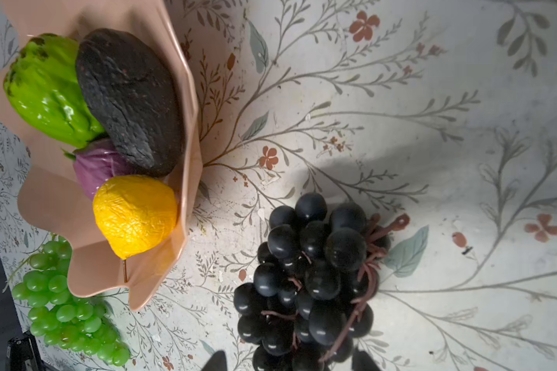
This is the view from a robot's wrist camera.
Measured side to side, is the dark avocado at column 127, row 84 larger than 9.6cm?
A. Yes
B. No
B. No
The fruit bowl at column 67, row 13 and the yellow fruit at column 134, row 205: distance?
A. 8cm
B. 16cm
B. 16cm
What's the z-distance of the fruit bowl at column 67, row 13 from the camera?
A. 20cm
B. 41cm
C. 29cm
A. 20cm
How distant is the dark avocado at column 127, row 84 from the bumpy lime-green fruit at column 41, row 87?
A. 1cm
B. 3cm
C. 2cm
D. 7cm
D. 7cm
